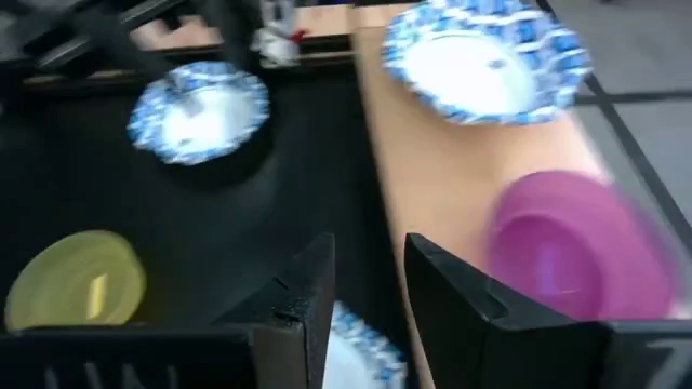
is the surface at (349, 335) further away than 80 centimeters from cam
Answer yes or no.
no

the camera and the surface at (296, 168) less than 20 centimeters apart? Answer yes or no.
no

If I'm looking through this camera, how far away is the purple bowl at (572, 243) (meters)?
0.246 meters

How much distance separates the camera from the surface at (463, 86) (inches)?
13.1 inches

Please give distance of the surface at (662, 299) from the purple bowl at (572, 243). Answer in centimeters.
5.6 centimeters

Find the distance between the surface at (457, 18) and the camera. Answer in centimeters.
34.9 centimeters

